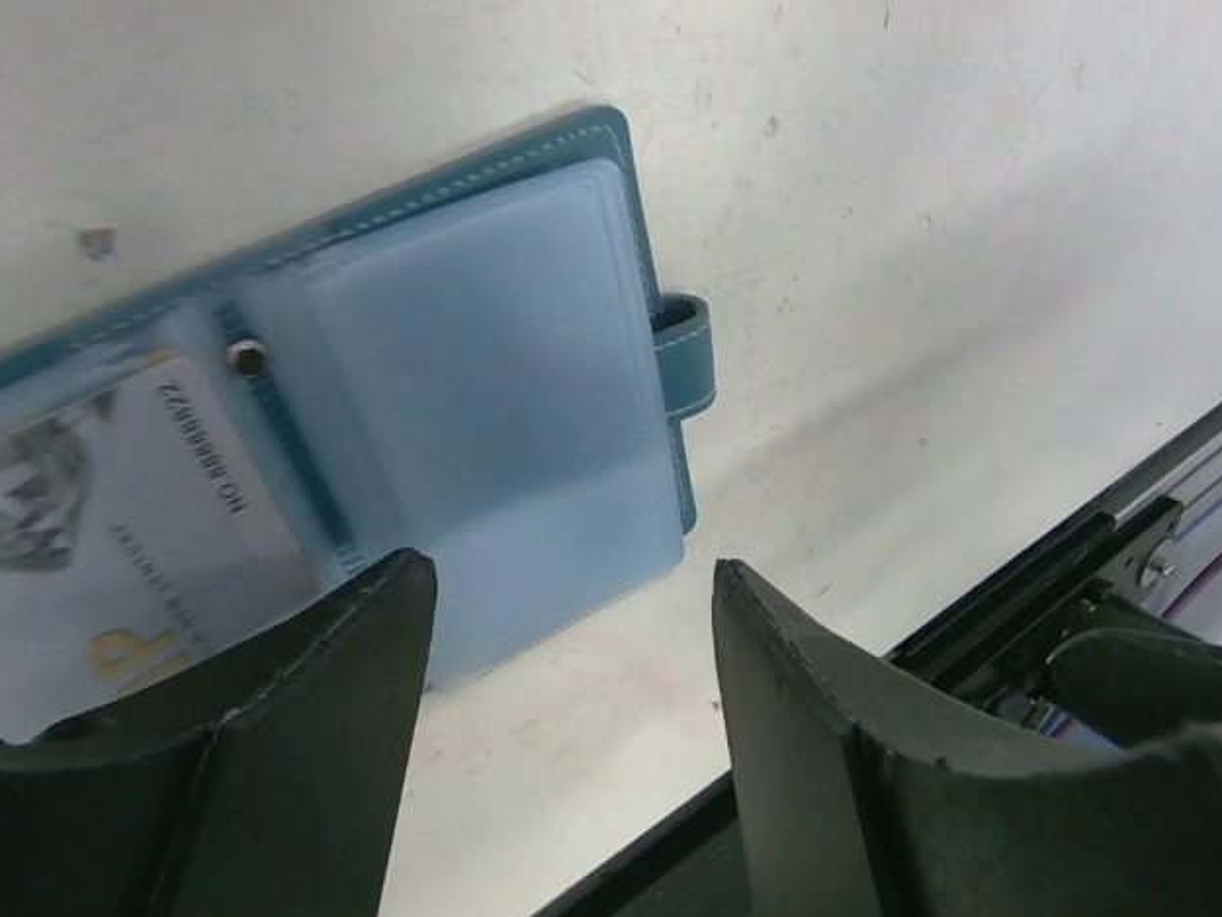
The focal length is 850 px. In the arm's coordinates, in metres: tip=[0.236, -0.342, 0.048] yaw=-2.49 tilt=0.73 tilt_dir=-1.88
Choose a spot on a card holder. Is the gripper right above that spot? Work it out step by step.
Card holder: pixel (448, 392)
Spot straight below the gripper: (516, 532)
Error right in the picture: about -0.011 m
Error up in the picture: about 0.031 m
Picture right, in the arm's axes = (cos(yaw), sin(yaw)) = (cos(-2.49), sin(-2.49)) = (-0.795, -0.606)
Picture up, in the arm's axes = (-sin(yaw), cos(yaw)) = (0.606, -0.795)
Move = error right * picture right + error up * picture up = -0.011 * (-0.795, -0.606) + 0.031 * (0.606, -0.795) = (0.028, -0.018) m
Goal = tip + move = (0.236, -0.342) + (0.028, -0.018) = (0.264, -0.360) m
Distance to move = sqrt(0.028^2 + (-0.018)^2) = 0.033 m
Lined up (within 0.02 m)? 0.033 >= 0.02, so no
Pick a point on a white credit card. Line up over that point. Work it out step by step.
White credit card: pixel (69, 558)
Spot straight below the gripper: (516, 532)
Error right in the picture: about -0.071 m
Error up in the picture: about 0.015 m, ignoring height (the point only appears below the landing spot because of the viewpoint)
Picture right, in the arm's axes = (cos(yaw), sin(yaw)) = (cos(-2.49), sin(-2.49)) = (-0.795, -0.606)
Picture up, in the arm's axes = (-sin(yaw), cos(yaw)) = (0.606, -0.795)
Move = error right * picture right + error up * picture up = -0.071 * (-0.795, -0.606) + 0.015 * (0.606, -0.795) = (0.066, 0.031) m
Goal = tip + move = (0.236, -0.342) + (0.066, 0.031) = (0.302, -0.311) m
Distance to move = sqrt(0.066^2 + 0.031^2) = 0.073 m
Lined up to begin with (within 0.02 m)? 0.073 >= 0.02, so no
